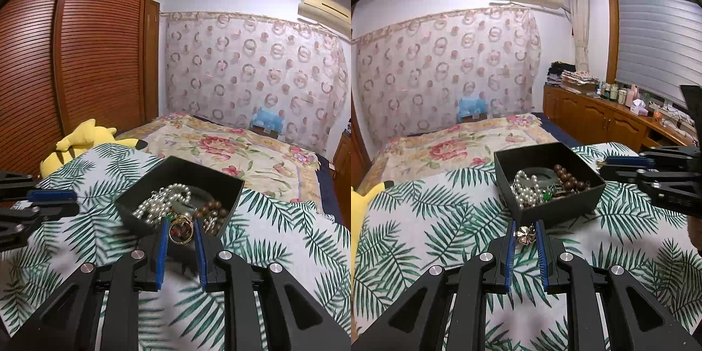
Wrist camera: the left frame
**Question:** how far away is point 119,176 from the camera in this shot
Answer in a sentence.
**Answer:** Point 119,176 appears at a camera distance of 32.8 cm.

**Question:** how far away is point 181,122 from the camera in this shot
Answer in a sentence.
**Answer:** Point 181,122 appears at a camera distance of 133.8 cm.

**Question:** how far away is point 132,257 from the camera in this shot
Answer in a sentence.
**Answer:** Point 132,257 appears at a camera distance of 7.4 cm.

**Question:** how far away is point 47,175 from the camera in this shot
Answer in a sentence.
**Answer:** Point 47,175 appears at a camera distance of 53.5 cm.

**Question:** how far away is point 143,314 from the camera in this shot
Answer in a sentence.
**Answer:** Point 143,314 appears at a camera distance of 13.1 cm.

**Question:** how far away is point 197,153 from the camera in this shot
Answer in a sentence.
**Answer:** Point 197,153 appears at a camera distance of 96.8 cm.

